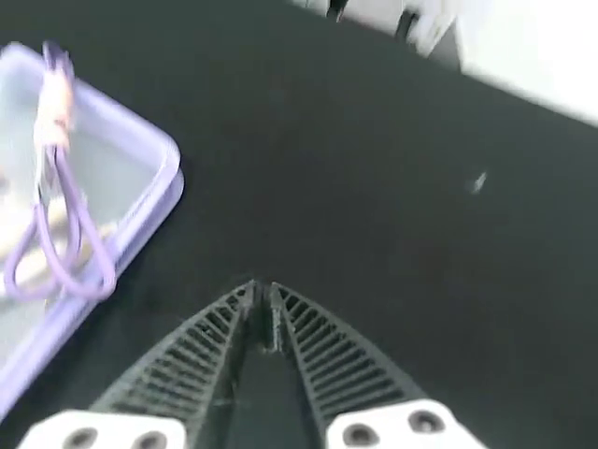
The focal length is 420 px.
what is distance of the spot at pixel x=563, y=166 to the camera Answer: 37.5 centimetres.
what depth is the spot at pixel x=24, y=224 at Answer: 23.1 centimetres.
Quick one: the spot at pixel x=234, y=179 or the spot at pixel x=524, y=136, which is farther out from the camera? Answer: The spot at pixel x=524, y=136.
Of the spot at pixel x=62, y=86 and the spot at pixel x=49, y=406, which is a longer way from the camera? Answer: The spot at pixel x=62, y=86.
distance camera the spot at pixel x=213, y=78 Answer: 31.6 centimetres.
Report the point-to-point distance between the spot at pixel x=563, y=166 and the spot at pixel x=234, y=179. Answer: 29.5 centimetres.
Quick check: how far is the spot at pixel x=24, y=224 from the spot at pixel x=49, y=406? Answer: 9.8 centimetres.
